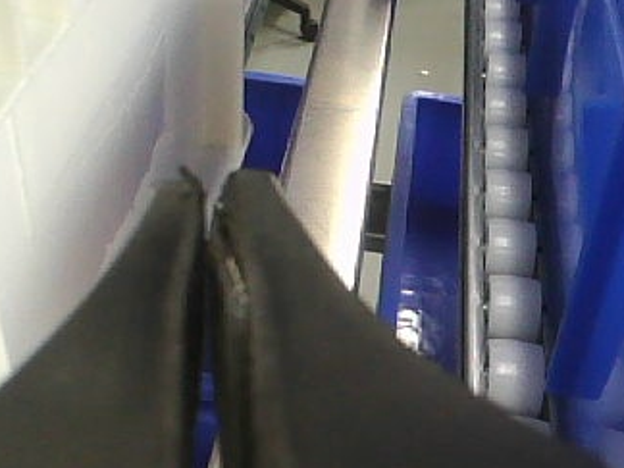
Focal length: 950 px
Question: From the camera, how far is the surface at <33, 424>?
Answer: 2.7 inches

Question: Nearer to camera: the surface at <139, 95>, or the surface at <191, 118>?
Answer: The surface at <139, 95>

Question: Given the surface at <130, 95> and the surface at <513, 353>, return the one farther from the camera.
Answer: The surface at <513, 353>

